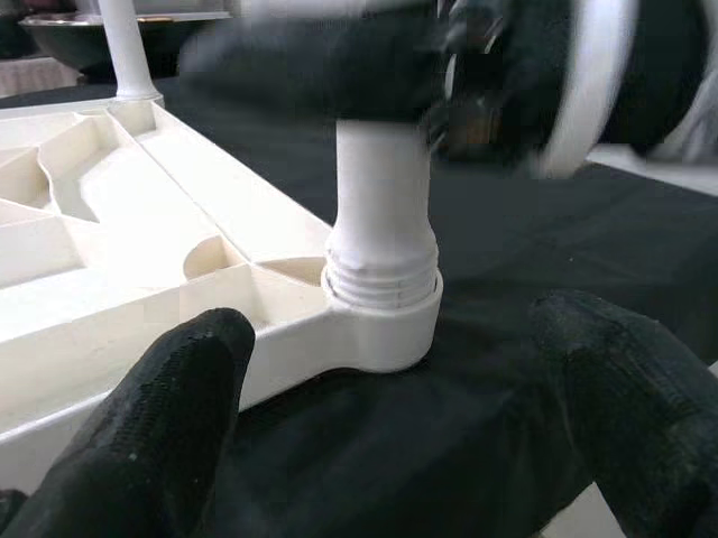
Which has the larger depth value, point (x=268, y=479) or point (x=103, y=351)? point (x=103, y=351)
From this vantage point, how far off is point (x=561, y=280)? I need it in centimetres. 27.1cm
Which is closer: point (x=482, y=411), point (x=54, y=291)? point (x=482, y=411)
